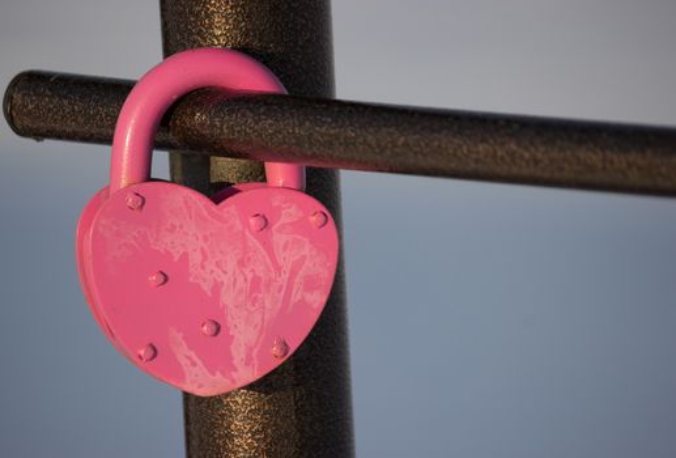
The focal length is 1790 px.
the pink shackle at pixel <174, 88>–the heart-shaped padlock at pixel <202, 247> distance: 0.046 m
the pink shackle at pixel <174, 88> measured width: 0.049 m
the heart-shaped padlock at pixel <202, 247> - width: 0.075 m
